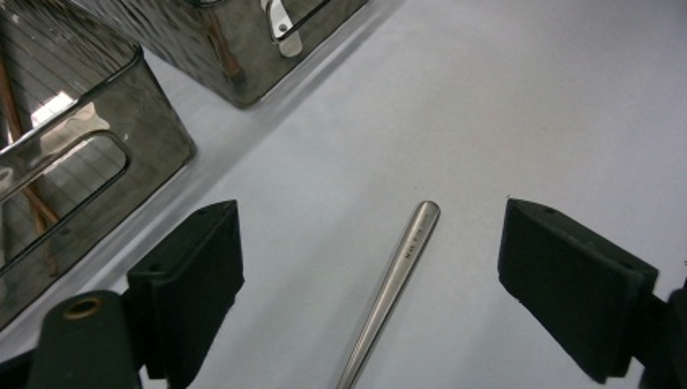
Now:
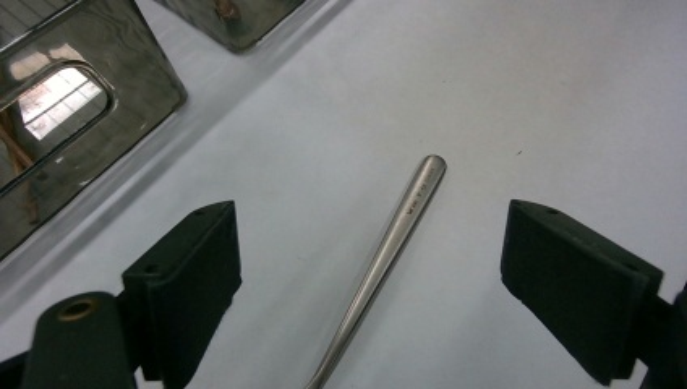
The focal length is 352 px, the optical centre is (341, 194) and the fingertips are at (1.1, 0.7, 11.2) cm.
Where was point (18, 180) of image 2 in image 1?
[44, 237]
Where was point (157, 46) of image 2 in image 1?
[172, 109]
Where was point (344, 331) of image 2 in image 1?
[354, 363]
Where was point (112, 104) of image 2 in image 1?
[130, 163]
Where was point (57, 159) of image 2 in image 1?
[79, 215]
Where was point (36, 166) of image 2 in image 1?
[60, 223]
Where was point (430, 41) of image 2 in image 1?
[420, 93]
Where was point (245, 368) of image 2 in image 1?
out of view
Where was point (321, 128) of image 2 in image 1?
[322, 178]
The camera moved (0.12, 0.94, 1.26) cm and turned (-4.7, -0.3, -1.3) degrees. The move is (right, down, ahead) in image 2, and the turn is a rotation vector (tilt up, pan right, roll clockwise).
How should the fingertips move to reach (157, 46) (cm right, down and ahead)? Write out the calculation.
Match in image 1: (172, 109)
Lens distortion: small
Without the rotation = (172, 109) rotated by (4.7, 0.3, 1.3) degrees = (173, 74)
Parallax in y = 74 - 46 = 28 px
Pixels from centre = 74 - 194 = -120 px
Depth = (focal length × move down - pixels from centre × move ahead) / parallax = (352 × 0.94 - (-120) × 1.26) / 28 = (330.88 - (-151.2)) / 28 = 482.08 / 28 = 17.2 cm
Right of the camera = (x - centre x) × depth / focal length = (157 - 341) × 17.2 / 352 = -9.0 cm
Down from the camera = (y - centre y) × depth / focal length = (46 - 194) × 17.2 / 352 = -7.2 cm
Offset = (right, down, depth) - fingertips = (-9.0, -7.2, 17.2) - (1.1, 0.7, 11.2) = (-10.1, -7.9, 6.0) cm
Between the fingers? no
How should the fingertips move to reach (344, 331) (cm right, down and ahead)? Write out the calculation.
Match in image 1: (354, 363)
Lens distortion: small
Without the rotation = (354, 363) rotated by (4.7, 0.3, 1.3) degrees = (352, 329)
Parallax in x = 352 - 344 = 8 px, too small to triangulate
Depth ≈ 15.6 cm
Right of the camera = (x - centre x) × depth / focal length = (344 - 341) × 15.6 / 352 = 0.1 cm
Down from the camera = (y - centre y) × depth / focal length = (331 - 194) × 15.6 / 352 = 6.1 cm
Offset = (right, down, depth) - fingertips = (0.1, 6.1, 15.6) - (1.1, 0.7, 11.2) = (-1.0, 5.4, 4.4) cm
Between the fingers? no
